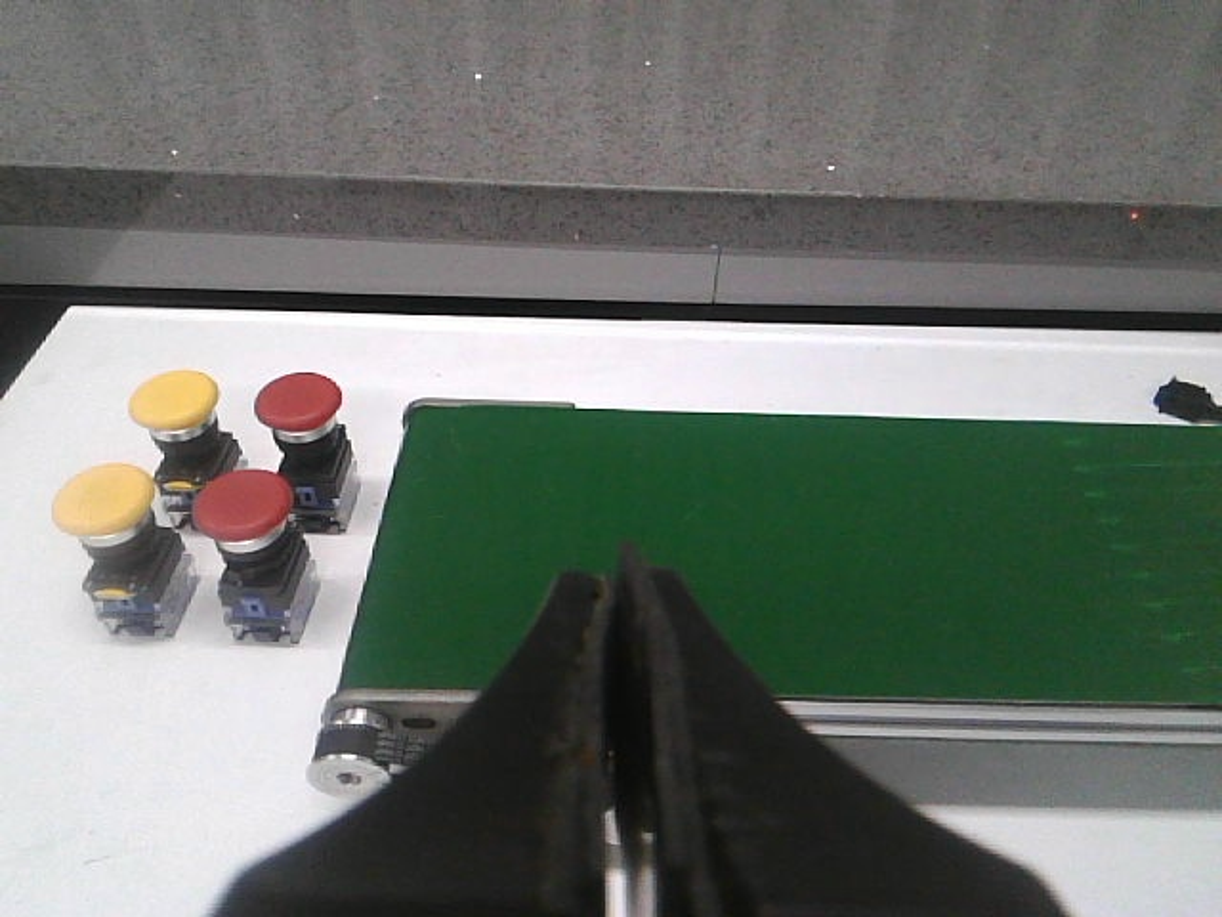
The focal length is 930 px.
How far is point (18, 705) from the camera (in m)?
0.393
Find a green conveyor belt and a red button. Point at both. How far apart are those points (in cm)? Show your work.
Green conveyor belt: pixel (867, 554), depth ≈ 37.6 cm
Red button: pixel (294, 402), depth ≈ 43.2 cm
Difference in the image plane ≈ 25.6 cm
Depth difference = 43.2 - 37.6 = 5.6 cm
Total distance = √(difference in the image plane² + depth difference²) = √(25.6² + 5.6²) = 26.2 cm
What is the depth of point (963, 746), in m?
0.341
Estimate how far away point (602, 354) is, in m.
0.582
